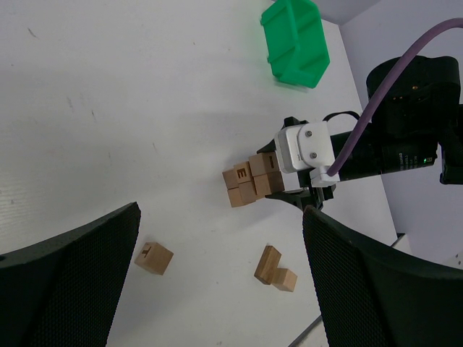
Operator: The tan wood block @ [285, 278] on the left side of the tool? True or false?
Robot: False
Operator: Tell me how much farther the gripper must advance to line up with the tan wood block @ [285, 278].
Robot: About 3.5in
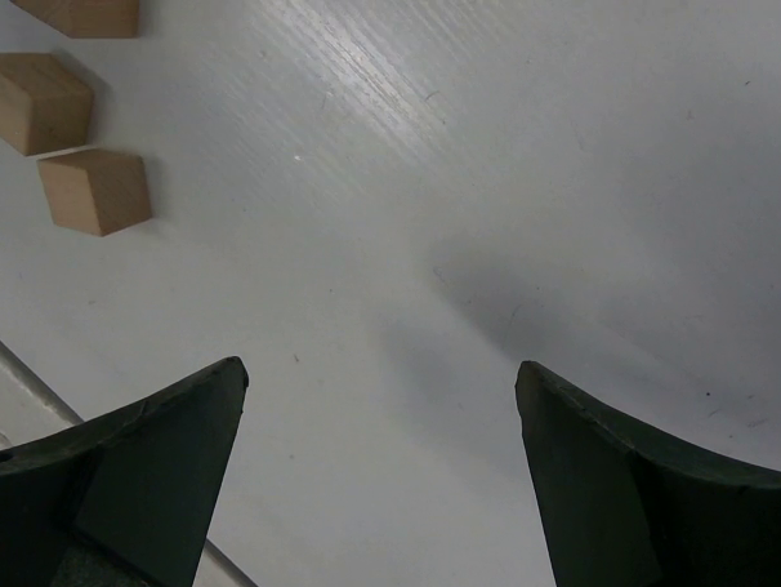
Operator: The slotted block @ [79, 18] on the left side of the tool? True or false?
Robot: True
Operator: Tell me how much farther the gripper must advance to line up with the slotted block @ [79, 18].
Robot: About 4.8in
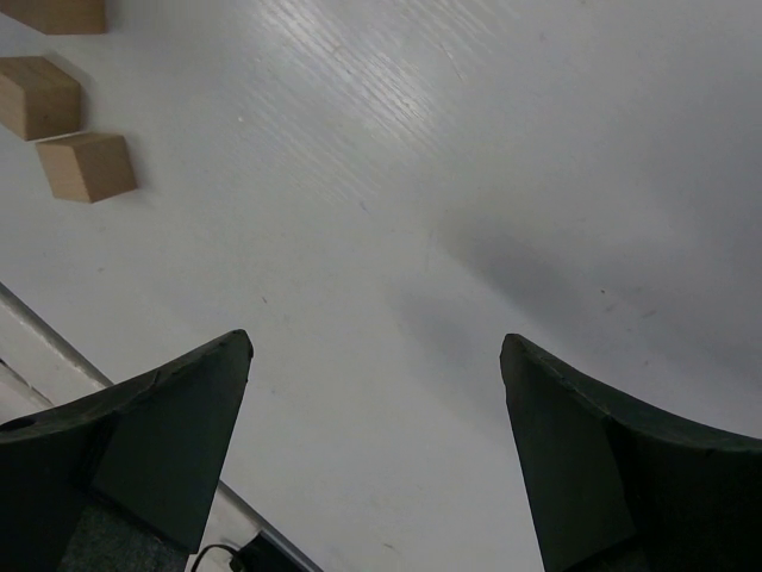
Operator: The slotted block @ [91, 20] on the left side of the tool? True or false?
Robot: True
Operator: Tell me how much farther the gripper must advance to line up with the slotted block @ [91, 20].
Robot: About 6.1in
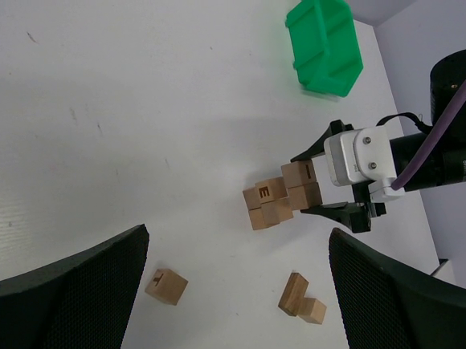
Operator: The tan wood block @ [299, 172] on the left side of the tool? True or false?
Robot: False
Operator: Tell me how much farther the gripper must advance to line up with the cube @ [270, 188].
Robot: About 7.6in
